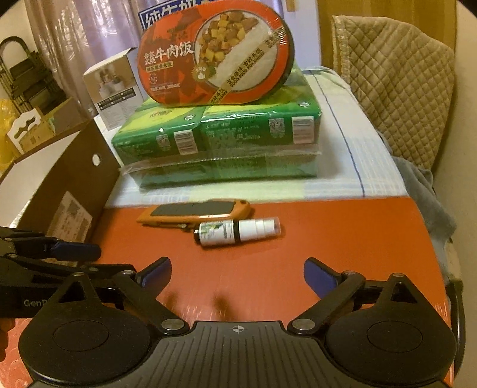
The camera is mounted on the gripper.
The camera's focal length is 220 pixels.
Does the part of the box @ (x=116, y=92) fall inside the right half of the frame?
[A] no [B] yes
A
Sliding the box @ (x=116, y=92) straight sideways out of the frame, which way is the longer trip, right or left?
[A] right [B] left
A
